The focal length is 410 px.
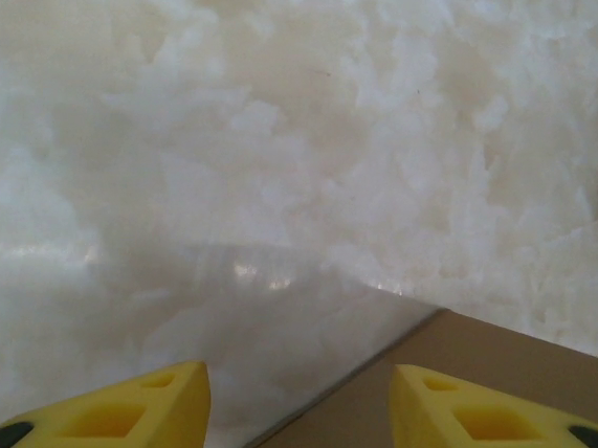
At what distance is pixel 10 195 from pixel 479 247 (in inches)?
8.64

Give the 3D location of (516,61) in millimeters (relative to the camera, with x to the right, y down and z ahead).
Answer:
(123, -92, 233)

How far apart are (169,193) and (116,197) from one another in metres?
0.020

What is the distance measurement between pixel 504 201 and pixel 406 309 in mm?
85

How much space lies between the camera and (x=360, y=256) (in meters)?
0.199

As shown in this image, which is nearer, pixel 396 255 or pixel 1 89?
pixel 1 89

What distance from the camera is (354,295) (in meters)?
0.199

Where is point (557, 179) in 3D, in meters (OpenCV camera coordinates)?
(0.156, -0.027, 0.247)

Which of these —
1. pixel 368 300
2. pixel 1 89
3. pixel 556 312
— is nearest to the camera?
pixel 1 89

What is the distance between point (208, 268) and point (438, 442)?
0.125m

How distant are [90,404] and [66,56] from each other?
13.4 cm

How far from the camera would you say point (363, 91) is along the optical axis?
198 mm

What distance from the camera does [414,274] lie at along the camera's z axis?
211 mm

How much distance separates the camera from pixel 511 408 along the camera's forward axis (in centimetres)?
7.0

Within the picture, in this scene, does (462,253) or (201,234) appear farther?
(462,253)

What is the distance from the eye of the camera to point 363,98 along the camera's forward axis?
198mm

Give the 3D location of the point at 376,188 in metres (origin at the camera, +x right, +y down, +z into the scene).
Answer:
(0.038, -0.017, 0.202)

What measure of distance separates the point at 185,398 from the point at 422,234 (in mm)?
163

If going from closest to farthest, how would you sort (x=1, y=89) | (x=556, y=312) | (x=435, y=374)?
1. (x=435, y=374)
2. (x=1, y=89)
3. (x=556, y=312)

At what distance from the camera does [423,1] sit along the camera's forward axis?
20.9 cm

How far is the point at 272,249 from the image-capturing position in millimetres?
183

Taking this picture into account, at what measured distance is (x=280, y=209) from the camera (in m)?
0.184
